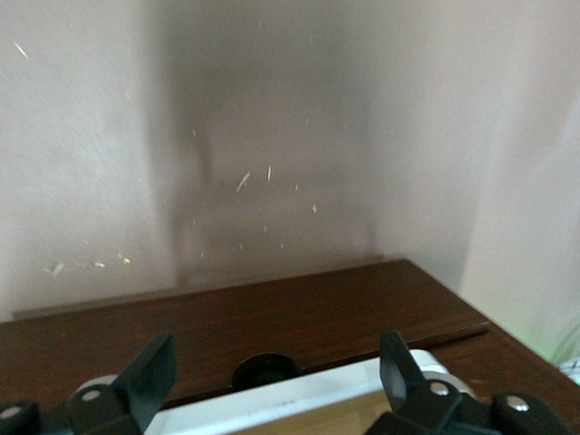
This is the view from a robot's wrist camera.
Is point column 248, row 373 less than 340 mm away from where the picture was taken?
Yes.
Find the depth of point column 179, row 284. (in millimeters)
Its depth is about 281 mm.
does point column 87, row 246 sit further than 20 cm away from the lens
Yes.
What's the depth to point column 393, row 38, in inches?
The camera is 10.5 in from point column 393, row 38.
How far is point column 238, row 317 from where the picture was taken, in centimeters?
Estimated at 25.0 cm.
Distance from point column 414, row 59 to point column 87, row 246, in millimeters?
Just about 286 mm.
